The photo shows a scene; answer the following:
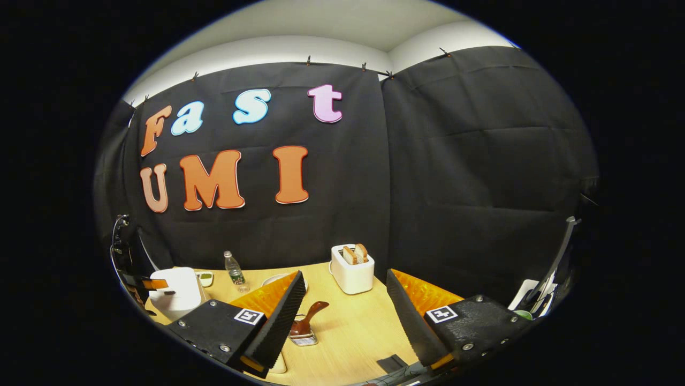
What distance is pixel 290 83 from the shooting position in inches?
27.81

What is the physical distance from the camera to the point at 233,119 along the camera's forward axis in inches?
24.90

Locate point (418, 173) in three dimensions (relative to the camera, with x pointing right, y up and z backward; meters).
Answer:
(0.381, 0.138, -0.811)

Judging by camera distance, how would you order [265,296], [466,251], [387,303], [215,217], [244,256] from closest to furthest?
[265,296] < [387,303] < [466,251] < [215,217] < [244,256]

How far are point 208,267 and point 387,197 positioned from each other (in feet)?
3.818

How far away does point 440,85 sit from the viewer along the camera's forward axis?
1.961 ft

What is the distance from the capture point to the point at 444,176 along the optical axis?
68.3 cm

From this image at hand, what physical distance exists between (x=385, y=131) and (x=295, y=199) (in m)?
0.675

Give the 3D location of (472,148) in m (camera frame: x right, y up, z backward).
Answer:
(0.550, 0.234, -0.551)

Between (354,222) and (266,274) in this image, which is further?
(354,222)

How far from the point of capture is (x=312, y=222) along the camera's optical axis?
2.798ft

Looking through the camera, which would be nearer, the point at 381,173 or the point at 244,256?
the point at 244,256

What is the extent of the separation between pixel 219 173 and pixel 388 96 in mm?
1114

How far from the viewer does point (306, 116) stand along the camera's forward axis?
774 millimetres

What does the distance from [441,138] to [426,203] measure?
0.373 meters

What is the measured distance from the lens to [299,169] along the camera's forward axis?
79.6 centimetres

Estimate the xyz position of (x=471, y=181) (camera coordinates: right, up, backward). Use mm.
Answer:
(539, 75, -574)

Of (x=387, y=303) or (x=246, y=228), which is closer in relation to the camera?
(x=387, y=303)

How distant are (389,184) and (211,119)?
108.4 centimetres

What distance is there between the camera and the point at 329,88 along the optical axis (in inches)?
30.99

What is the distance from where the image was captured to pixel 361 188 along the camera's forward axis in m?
0.921

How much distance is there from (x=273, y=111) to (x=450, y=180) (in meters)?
0.929

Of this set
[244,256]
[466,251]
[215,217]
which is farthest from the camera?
[244,256]
